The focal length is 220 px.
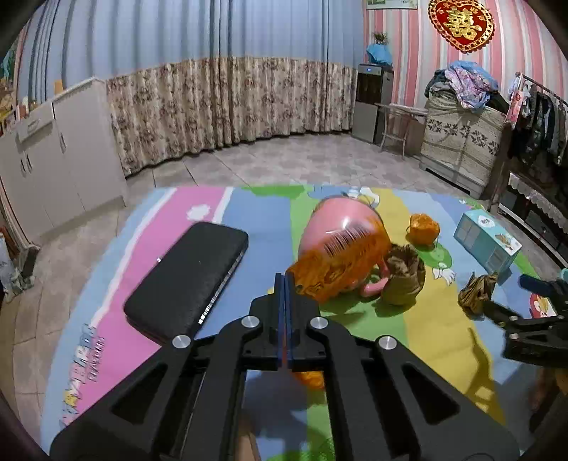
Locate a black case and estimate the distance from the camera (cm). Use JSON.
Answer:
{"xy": [187, 277], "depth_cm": 19.3}

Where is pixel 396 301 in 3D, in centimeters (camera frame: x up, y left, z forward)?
(-6.8, -10.1, 17.1)

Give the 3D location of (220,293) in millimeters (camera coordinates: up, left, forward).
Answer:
(-64, 60, 197)

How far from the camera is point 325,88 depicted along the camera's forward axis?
2.225 m

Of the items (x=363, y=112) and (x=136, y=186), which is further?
(x=363, y=112)

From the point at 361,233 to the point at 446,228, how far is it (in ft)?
0.808

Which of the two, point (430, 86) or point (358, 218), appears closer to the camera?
point (358, 218)

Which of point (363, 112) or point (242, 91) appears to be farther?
point (363, 112)

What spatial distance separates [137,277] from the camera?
19.3 cm

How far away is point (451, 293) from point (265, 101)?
2.335m

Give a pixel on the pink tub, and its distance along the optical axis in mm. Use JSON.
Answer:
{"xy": [337, 216], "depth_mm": 171}

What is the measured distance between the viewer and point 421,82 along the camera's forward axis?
174.9 centimetres

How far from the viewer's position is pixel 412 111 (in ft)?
5.920

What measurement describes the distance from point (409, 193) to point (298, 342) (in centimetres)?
39.2

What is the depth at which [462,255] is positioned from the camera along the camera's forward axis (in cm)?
23.4

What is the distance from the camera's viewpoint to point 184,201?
12.63 inches

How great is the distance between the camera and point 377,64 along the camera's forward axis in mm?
1920

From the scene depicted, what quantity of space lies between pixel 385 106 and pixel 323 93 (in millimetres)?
748

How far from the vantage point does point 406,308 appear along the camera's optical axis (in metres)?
0.179

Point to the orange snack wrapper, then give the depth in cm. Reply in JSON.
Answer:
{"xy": [340, 262], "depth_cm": 15.0}
